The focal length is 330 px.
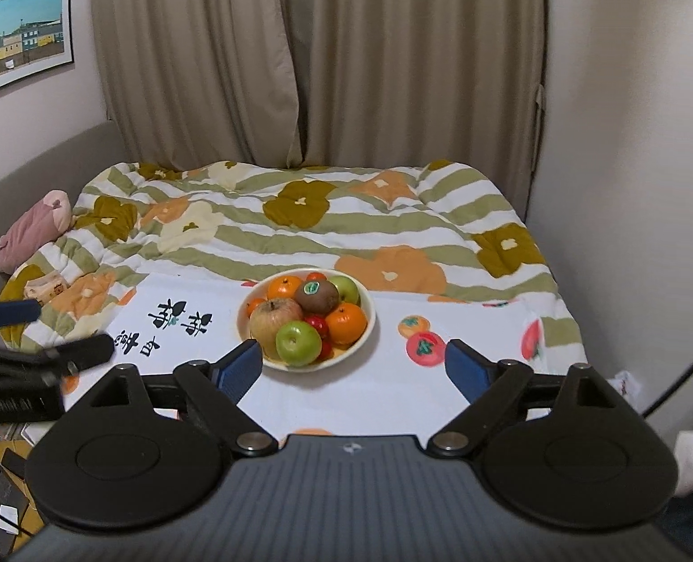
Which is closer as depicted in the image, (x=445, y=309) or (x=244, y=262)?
(x=445, y=309)

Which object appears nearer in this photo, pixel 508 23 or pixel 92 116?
pixel 508 23

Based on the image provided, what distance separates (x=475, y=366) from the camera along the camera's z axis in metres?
0.105

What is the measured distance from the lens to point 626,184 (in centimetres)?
63.7

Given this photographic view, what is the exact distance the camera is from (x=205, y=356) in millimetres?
442

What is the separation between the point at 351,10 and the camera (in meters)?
0.990

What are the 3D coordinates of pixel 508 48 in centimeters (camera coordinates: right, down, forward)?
(65.8, -93.3, 98.9)

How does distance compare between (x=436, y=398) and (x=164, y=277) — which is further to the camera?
(x=164, y=277)

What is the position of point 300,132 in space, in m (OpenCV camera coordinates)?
(-0.191, -0.610, 1.273)

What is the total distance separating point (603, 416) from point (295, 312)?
1.267 ft

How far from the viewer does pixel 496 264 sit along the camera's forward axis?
33.43 inches

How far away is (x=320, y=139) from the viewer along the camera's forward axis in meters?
1.338

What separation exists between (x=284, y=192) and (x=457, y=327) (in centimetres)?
91.1

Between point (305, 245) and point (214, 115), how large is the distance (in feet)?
2.909

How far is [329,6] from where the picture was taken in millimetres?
974

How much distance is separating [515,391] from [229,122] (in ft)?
5.244

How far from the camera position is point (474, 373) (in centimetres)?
10.6
